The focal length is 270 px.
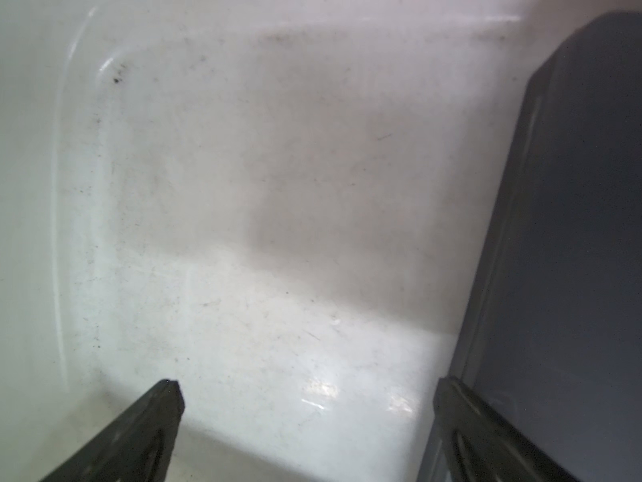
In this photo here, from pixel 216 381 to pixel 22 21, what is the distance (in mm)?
230

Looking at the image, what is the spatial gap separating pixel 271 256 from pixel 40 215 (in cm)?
16.4

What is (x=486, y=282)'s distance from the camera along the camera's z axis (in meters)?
0.106

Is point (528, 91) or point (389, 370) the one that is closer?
point (528, 91)

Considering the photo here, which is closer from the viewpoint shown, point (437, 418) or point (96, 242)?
point (437, 418)

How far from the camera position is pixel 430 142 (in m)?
0.110

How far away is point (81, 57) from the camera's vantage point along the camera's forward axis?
0.475 feet

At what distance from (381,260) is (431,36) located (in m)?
0.085

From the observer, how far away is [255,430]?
0.488 ft

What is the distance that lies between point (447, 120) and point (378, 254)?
57mm

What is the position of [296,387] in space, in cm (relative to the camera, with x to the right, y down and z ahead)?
(-1.3, 7.0, 13.9)

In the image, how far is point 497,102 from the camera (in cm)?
10.3

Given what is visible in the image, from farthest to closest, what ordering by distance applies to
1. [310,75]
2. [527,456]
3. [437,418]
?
[310,75] → [437,418] → [527,456]

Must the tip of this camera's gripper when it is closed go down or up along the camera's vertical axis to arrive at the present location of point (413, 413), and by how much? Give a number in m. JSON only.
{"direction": "down", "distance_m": 0.025}

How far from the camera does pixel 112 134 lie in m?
0.146

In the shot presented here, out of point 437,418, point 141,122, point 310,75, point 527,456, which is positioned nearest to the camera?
point 527,456

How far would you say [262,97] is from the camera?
123 mm

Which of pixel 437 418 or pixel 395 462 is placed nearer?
pixel 437 418

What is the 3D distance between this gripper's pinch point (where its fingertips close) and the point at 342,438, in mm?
60

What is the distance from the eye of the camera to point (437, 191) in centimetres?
11.2

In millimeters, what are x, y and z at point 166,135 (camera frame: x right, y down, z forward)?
(-82, -52, 138)

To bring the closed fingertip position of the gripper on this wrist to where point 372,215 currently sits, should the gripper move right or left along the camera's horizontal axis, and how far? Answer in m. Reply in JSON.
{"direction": "right", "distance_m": 0.026}

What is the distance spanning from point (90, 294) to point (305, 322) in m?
0.143

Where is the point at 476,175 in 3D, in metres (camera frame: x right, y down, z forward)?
(0.060, -0.024, 0.108)

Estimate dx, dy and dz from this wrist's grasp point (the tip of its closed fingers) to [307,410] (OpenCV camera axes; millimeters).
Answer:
(-4, 32, 44)

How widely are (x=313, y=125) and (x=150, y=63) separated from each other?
94 millimetres

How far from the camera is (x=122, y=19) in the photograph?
0.444 feet
